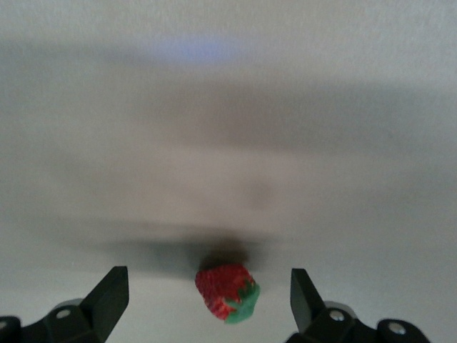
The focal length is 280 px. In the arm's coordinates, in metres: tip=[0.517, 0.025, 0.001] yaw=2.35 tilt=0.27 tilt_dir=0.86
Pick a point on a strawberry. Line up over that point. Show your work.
Strawberry: at (227, 287)
Going straight down, the gripper lands at: (212, 273)
Gap right in the picture ≈ 0.008 m
Gap up in the picture ≈ 0.003 m
Picture right, in the arm's axes = (cos(yaw), sin(yaw)) = (cos(2.35), sin(2.35)) = (-0.703, 0.711)
Picture up, in the arm's axes = (-sin(yaw), cos(yaw)) = (-0.711, -0.703)
Move = gap right * picture right + gap up * picture up = 0.008 * (-0.703, 0.711) + 0.003 * (-0.711, -0.703) = (-0.008, 0.004) m
Target = tip + move = (0.517, 0.025) + (-0.008, 0.004) = (0.509, 0.029) m
Length of the move = sqrt((-0.008)^2 + 0.004^2) = 0.009 m
Lined up before the move (within 0.02 m)? 0.009 < 0.02, so yes
